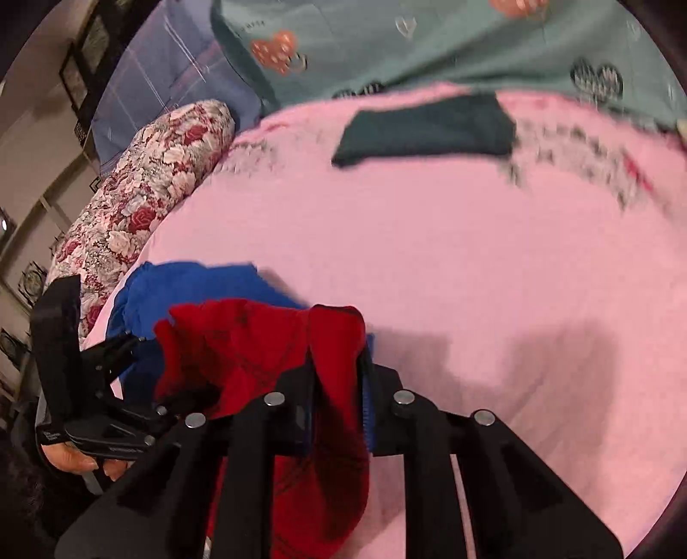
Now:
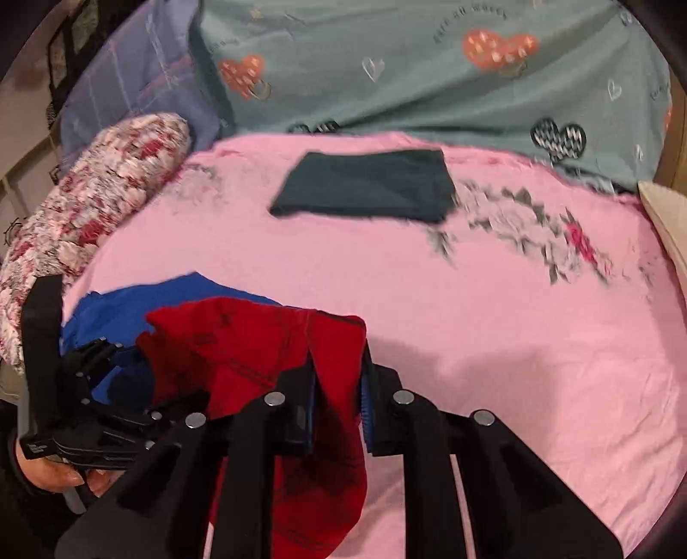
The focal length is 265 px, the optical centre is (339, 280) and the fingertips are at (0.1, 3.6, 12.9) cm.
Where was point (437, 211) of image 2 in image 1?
[503, 145]
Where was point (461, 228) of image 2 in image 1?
[529, 161]
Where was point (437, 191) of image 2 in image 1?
[499, 127]
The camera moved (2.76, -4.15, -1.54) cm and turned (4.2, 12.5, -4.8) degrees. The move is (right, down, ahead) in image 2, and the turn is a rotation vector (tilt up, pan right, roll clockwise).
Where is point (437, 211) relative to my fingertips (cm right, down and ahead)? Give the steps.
Same point in image 1: (503, 145)
Lens distortion: too large to triangulate
Estimated depth ~ 30.2 cm
Right of the camera ~ 12.0 cm
Down from the camera ~ -8.5 cm
Offset = (right, down, depth) - fingertips = (12.0, -8.5, 30.2) - (0.1, 3.6, 12.9) = (11.9, -12.1, 17.3) cm
If I closed now, would that point be between the fingertips? no
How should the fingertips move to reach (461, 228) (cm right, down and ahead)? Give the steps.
Same point in image 1: (529, 161)
Lens distortion: too large to triangulate
Estimated depth ~ 30.1 cm
Right of the camera ~ 15.1 cm
Down from the camera ~ -6.4 cm
Offset = (right, down, depth) - fingertips = (15.1, -6.4, 30.1) - (0.1, 3.6, 12.9) = (15.0, -10.0, 17.2) cm
If I closed now, would that point be between the fingertips? no
